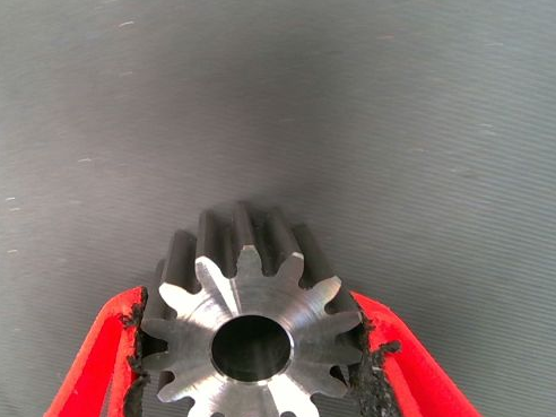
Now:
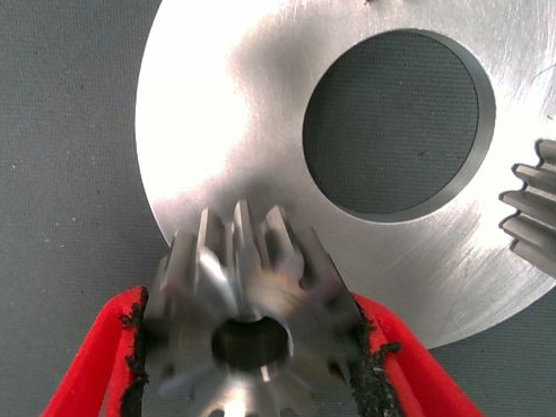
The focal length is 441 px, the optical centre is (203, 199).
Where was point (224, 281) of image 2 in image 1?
moved
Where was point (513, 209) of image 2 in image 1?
out of view
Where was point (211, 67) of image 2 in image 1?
out of view
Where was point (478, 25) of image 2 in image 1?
out of view
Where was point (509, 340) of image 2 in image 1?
out of view
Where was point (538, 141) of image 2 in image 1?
out of view
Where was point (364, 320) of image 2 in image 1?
on the gripper
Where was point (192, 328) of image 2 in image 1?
moved
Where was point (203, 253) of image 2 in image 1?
moved
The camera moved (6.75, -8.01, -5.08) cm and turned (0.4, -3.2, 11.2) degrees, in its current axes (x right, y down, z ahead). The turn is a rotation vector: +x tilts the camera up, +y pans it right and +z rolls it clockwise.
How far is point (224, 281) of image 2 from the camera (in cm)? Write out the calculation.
Match in image 1: it moved, so can't triangulate
Estimated depth ≈ 7.9 cm
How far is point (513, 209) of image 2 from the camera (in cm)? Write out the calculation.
Match in image 1: out of view, so can't triangulate
Estimated depth ≈ 11.8 cm
